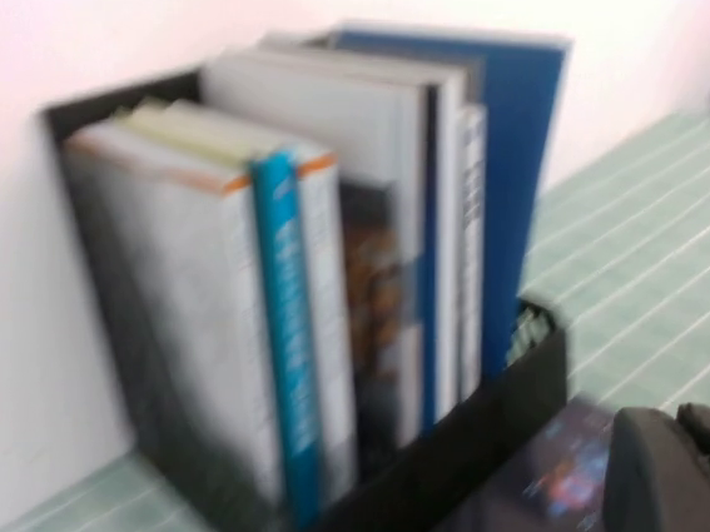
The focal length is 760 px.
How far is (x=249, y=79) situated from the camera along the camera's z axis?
0.491 meters

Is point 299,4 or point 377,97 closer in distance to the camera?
point 377,97

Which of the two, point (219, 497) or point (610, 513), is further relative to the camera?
point (219, 497)

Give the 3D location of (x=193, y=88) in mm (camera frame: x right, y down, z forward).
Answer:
(-112, -123, 534)

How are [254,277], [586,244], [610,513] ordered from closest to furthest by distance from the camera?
[610,513] → [254,277] → [586,244]

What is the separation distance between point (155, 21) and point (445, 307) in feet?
0.893

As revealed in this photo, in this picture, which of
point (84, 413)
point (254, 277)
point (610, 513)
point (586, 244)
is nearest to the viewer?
point (610, 513)

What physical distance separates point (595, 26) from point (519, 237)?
0.510 m

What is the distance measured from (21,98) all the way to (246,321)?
20.2cm

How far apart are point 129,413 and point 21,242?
16.9 centimetres

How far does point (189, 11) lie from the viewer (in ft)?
1.752

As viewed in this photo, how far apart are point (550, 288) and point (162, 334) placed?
392 millimetres

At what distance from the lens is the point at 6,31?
1.465 ft

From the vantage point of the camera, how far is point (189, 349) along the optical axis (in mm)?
461

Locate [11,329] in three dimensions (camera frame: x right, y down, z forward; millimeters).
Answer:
(-221, 41, 502)

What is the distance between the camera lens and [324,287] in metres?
0.417

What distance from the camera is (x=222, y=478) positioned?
489mm

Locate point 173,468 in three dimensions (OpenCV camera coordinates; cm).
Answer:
(-13.2, 14.9, 56.3)

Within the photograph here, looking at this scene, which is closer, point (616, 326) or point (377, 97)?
point (377, 97)

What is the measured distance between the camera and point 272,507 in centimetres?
43.8

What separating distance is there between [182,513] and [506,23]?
56.7 centimetres

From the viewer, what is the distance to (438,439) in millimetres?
493

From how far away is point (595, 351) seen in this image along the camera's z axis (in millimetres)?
635
